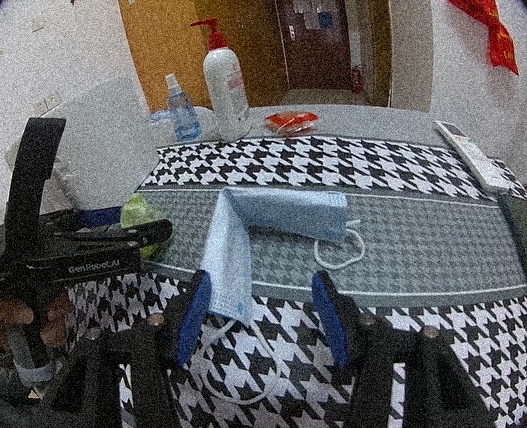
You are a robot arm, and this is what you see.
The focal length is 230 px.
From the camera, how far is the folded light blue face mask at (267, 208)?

approx. 16.2 centimeters

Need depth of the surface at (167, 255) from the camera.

approx. 19.0 centimeters

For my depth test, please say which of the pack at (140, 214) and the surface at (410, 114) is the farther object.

the surface at (410, 114)

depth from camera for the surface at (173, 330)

approx. 7.2 centimeters

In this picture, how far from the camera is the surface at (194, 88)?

approx. 128.3 centimeters

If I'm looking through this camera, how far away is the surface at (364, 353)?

approx. 6.0 centimeters

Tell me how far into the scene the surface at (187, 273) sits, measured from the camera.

approx. 17.3 centimeters

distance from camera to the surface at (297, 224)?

approx. 16.5 centimeters

